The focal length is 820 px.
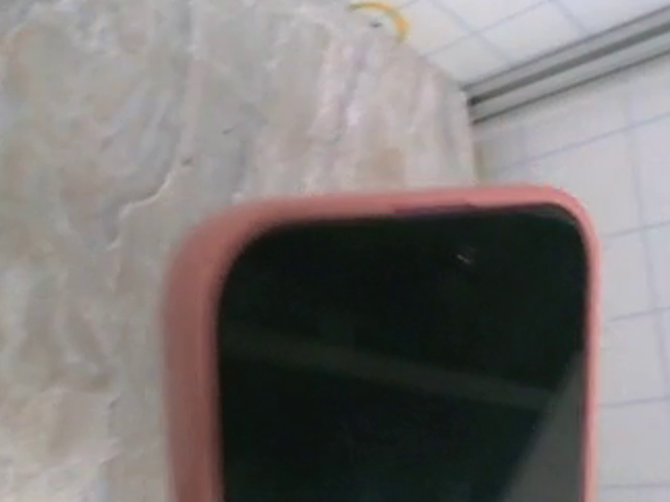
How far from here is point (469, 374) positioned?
120 mm

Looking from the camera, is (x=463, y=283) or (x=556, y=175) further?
(x=556, y=175)

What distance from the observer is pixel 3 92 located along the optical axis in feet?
1.130

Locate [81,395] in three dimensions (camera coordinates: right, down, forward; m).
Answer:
(-0.107, 0.061, 0.338)

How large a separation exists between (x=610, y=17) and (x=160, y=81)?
0.437 meters

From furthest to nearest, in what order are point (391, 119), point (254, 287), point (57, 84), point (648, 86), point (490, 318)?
point (648, 86), point (391, 119), point (57, 84), point (490, 318), point (254, 287)

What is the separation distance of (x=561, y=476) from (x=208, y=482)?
2.58 inches

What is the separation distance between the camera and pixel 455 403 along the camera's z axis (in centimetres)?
11.9

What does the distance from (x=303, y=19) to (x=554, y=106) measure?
31.1 centimetres

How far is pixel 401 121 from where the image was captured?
63.3 centimetres

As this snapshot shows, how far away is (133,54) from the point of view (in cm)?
41.5

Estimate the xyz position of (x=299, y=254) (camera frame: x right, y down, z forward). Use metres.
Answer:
(-0.004, 0.000, 0.100)

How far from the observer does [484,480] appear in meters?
0.124

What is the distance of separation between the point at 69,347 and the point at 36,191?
0.068 m

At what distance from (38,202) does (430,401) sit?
0.271m

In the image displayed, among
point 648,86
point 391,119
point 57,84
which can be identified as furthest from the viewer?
point 648,86

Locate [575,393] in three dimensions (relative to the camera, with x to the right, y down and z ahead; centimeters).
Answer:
(3.9, 2.3, 13.3)

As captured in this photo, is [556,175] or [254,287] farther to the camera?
[556,175]

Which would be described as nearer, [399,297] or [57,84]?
[399,297]

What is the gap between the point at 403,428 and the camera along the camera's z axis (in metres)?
0.114

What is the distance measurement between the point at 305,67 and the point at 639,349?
368 millimetres

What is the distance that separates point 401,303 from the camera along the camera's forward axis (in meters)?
0.111

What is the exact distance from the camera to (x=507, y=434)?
0.413 feet
